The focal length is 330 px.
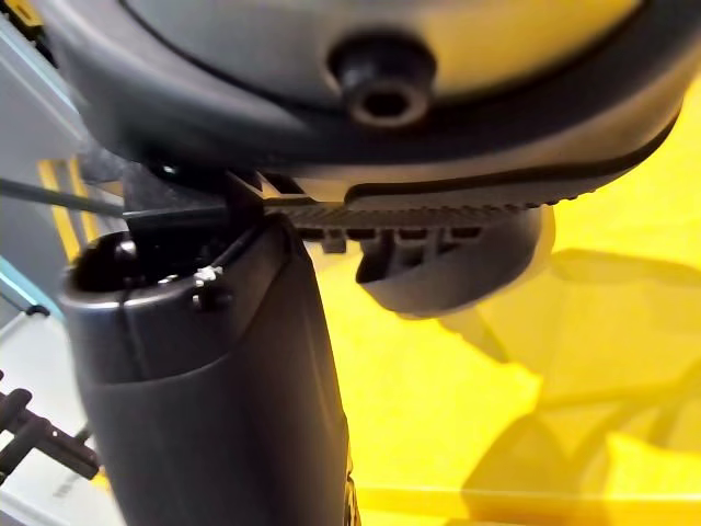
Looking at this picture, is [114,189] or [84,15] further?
[114,189]

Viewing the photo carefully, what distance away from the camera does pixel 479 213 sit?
0.081 m

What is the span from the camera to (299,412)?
6.6 cm

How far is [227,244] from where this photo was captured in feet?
0.201

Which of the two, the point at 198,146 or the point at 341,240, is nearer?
the point at 198,146

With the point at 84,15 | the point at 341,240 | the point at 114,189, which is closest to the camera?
the point at 84,15

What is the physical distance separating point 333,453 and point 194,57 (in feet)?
0.274

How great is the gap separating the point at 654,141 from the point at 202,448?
104 mm

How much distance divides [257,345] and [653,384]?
0.181 m

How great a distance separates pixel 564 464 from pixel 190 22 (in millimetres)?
196

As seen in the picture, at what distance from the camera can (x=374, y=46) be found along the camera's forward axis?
47 mm

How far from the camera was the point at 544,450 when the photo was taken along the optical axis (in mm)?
152

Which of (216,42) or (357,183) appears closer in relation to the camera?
(216,42)

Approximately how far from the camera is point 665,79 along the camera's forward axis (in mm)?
53

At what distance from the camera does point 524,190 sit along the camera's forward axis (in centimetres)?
7.0

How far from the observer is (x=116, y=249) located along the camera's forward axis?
0.191 ft

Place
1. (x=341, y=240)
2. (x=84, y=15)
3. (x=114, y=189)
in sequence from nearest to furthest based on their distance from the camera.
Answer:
(x=84, y=15) < (x=114, y=189) < (x=341, y=240)

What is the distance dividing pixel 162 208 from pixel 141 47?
0.079 ft

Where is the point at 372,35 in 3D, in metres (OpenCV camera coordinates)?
(0.002, -0.032, 0.046)

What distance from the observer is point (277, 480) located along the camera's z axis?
0.060 m

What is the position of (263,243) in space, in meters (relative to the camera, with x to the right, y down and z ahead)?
(-0.017, -0.004, 0.060)

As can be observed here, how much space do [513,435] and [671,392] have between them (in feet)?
0.232

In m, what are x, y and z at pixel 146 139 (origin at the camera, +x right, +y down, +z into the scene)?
(-0.037, -0.023, 0.058)
